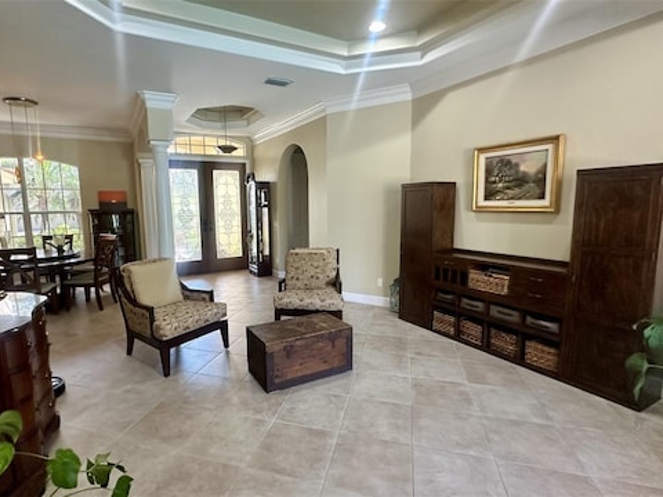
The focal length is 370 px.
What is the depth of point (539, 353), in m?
3.193
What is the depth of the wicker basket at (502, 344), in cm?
350.2
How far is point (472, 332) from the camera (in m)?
3.801
